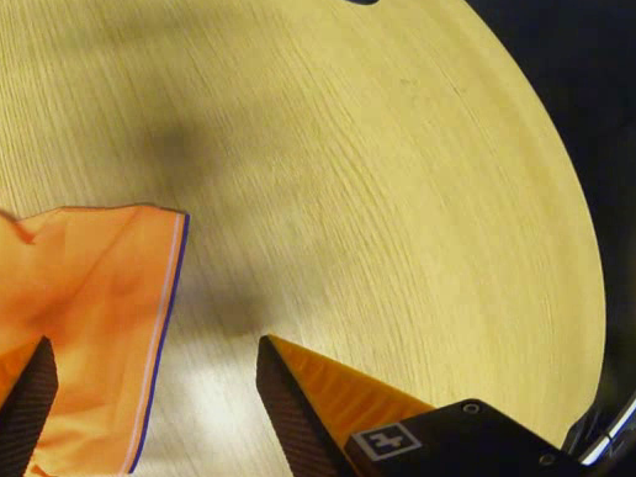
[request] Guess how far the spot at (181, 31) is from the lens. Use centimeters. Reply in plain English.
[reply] It's about 18.7 cm away.
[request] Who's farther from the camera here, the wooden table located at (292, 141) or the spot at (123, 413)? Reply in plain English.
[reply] The wooden table located at (292, 141) is further.
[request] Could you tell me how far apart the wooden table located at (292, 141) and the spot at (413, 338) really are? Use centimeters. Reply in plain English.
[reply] About 13.8 cm, straight-line.
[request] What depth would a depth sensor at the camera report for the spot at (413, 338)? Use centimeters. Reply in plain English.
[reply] 21.5 cm.
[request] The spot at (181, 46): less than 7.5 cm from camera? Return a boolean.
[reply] false
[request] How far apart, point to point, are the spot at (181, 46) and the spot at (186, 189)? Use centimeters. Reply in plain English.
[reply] Approximately 9.5 cm.
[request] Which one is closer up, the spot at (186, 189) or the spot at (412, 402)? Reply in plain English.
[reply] That would be the spot at (412, 402).
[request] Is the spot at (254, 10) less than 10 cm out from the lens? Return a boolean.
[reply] false
